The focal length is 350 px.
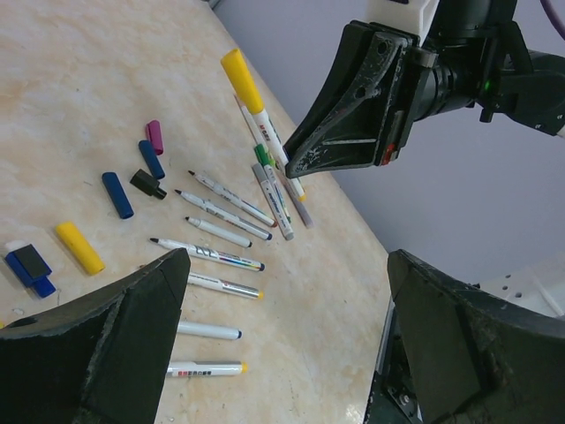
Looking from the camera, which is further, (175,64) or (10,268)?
(175,64)

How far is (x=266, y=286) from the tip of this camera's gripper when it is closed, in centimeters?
24.7

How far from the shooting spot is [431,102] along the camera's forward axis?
29.2 centimetres

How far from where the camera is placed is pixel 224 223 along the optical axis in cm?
39.0

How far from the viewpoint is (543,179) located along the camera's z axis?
65.8cm

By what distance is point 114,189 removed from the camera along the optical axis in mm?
290

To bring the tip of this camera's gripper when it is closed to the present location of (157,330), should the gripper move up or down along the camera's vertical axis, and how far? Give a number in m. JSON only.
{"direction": "down", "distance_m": 0.020}

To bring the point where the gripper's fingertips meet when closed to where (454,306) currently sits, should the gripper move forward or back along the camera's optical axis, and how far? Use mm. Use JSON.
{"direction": "back", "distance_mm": 61}

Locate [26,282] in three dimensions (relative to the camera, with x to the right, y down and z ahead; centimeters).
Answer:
(-15.8, 4.2, 20.7)

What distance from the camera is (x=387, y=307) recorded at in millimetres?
602

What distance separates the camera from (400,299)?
0.131 meters

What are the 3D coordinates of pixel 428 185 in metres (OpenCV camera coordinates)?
(0.304, -0.059, 0.738)

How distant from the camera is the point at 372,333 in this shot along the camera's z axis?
511 mm

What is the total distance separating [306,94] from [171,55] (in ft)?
1.136

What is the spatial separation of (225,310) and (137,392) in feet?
0.748

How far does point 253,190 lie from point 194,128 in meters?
0.112

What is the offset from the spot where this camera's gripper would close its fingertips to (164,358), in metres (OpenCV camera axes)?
(-0.044, 0.032, -0.029)

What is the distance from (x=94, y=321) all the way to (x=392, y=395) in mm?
461

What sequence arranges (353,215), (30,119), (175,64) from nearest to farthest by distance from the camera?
(30,119)
(175,64)
(353,215)

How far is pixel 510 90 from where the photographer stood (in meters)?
0.286

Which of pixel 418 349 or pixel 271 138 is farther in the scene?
pixel 271 138

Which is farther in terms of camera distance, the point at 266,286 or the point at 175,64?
the point at 175,64

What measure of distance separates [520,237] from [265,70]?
0.656m

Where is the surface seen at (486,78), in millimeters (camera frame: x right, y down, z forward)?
(177, -119, 303)

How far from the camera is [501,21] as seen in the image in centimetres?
28.3

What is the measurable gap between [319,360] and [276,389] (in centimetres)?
8.2

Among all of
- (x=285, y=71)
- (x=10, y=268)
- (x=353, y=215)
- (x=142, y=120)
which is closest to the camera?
(x=10, y=268)
